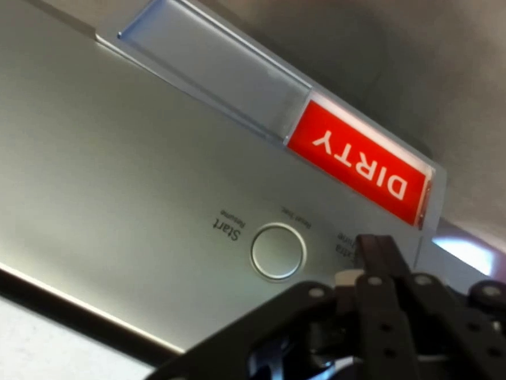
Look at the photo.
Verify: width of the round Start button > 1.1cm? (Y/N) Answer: Y
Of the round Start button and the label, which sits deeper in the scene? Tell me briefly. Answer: the label
